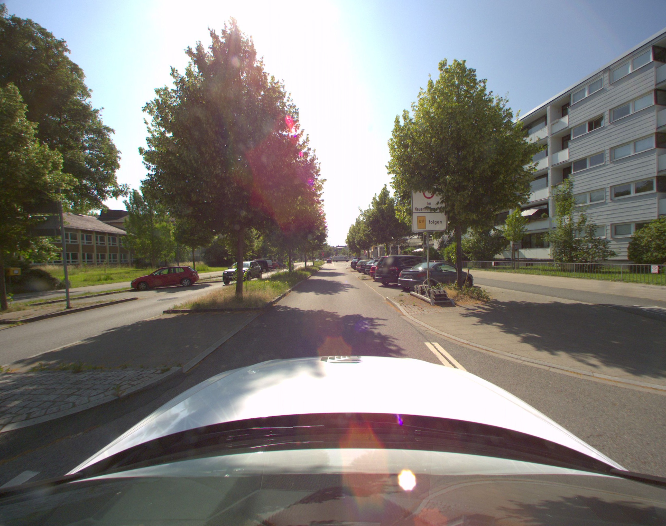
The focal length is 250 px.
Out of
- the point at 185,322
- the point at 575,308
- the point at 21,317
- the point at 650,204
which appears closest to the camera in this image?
the point at 185,322

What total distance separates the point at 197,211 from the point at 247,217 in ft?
4.97

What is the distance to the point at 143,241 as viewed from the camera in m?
39.9

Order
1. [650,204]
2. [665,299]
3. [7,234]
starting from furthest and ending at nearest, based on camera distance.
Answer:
[650,204], [7,234], [665,299]

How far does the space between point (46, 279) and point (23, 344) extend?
17.5 metres

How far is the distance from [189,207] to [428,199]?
787cm

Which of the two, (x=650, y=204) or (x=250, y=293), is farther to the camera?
(x=650, y=204)

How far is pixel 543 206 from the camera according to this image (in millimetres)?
26090

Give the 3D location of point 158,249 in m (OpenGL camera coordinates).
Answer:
(-32.82, 2.16, -45.69)

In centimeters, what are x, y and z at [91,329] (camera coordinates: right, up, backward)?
(-568, -156, -576)

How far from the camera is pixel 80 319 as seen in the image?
7.07m

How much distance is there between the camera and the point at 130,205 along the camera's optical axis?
38.9m

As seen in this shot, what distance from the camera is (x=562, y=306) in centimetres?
664

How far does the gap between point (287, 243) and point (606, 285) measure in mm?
17105

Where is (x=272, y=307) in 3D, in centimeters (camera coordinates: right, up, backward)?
(-204, -141, -780)

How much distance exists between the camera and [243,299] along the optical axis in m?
8.20

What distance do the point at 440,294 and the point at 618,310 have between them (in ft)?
13.0

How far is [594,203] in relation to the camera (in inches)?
732

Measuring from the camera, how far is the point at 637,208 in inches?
643

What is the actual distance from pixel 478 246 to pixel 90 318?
83.4 feet

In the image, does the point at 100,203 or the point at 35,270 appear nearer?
the point at 35,270

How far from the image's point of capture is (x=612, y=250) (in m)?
15.4

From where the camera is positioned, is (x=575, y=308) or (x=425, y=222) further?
(x=425, y=222)
